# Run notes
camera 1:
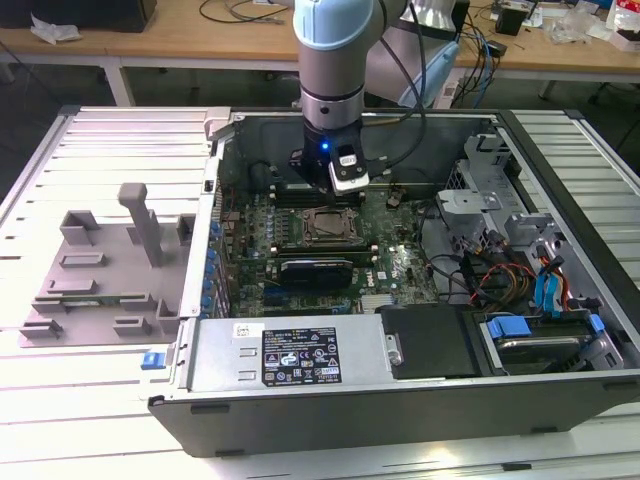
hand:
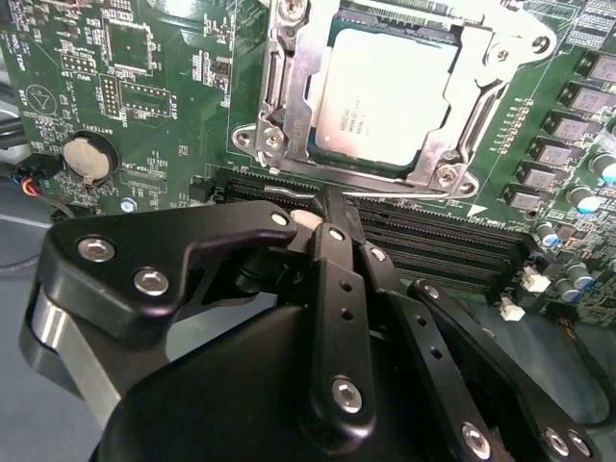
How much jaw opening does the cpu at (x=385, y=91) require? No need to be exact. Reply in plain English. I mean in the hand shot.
Something like 44 mm.
